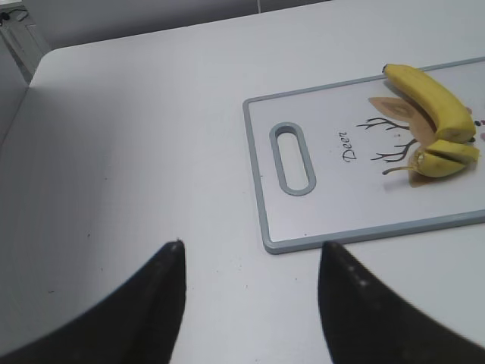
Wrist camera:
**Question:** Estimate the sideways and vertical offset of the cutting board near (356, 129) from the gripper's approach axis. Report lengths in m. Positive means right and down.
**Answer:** [+0.129, +0.041]

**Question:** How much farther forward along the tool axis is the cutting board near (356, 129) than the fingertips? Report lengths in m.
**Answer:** 0.326

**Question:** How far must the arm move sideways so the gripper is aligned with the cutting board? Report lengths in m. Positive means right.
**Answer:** +0.129

